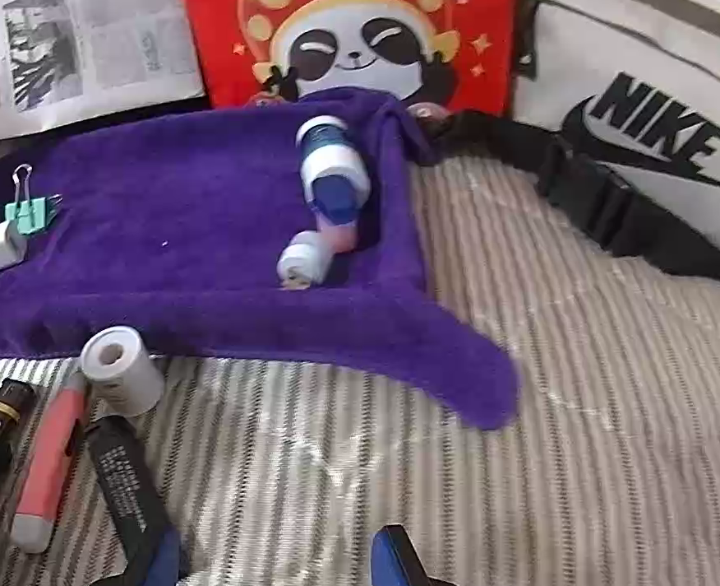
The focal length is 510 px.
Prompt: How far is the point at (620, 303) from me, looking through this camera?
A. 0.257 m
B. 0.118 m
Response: A.

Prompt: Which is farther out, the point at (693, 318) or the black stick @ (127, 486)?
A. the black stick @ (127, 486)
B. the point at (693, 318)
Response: B.

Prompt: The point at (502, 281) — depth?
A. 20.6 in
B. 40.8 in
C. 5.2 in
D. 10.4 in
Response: D.

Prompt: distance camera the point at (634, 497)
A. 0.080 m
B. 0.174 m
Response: B.

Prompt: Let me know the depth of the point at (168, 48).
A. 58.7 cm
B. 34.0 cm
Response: B.

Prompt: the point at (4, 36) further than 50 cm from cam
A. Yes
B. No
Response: B.

